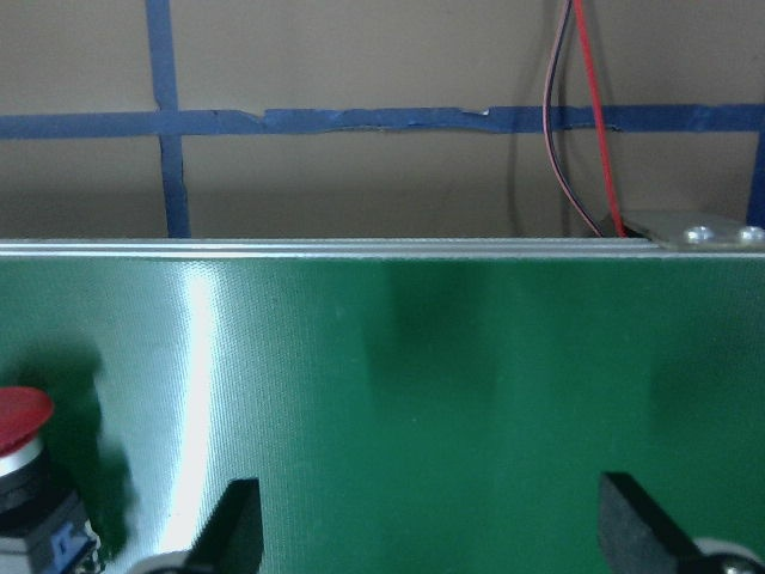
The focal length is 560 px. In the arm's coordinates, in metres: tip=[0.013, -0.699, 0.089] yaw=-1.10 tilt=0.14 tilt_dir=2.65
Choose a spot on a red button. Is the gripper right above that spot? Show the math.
Red button: pixel (25, 405)
Going straight down, the gripper lands at: (428, 452)
Offset right in the image ≈ -0.130 m
Offset up in the image ≈ 0.019 m
Image right, in the arm's axes = (cos(yaw), sin(yaw)) = (cos(-1.10), sin(-1.10)) = (0.454, -0.891)
Image up, in the arm's axes = (-sin(yaw), cos(yaw)) = (0.891, 0.454)
Move = offset right × image right + offset up × image up = -0.130 × (0.454, -0.891) + 0.019 × (0.891, 0.454) = (-0.042, 0.124) m
New position = tip + move = (0.013, -0.699) + (-0.042, 0.124) = (-0.029, -0.575) m
Length of the move = √((-0.042)² + 0.124²) = 0.131 m
Lined up (within 0.02 m)? 0.131 ≥ 0.02, so no
